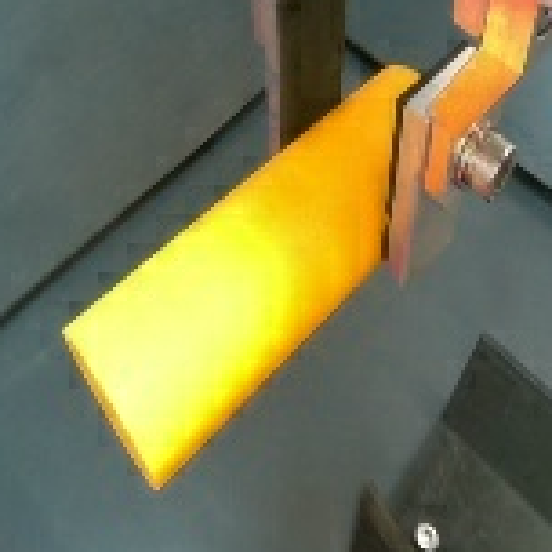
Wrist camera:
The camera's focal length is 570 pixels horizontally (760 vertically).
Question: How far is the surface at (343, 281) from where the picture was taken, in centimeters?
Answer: 13.6 centimeters

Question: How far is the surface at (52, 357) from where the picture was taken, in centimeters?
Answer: 32.1 centimeters

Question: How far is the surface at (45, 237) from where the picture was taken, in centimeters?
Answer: 33.7 centimeters

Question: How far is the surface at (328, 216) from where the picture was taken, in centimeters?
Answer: 13.6 centimeters

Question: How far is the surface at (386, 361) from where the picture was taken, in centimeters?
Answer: 31.2 centimeters

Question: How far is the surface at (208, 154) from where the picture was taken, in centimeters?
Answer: 39.0 centimeters

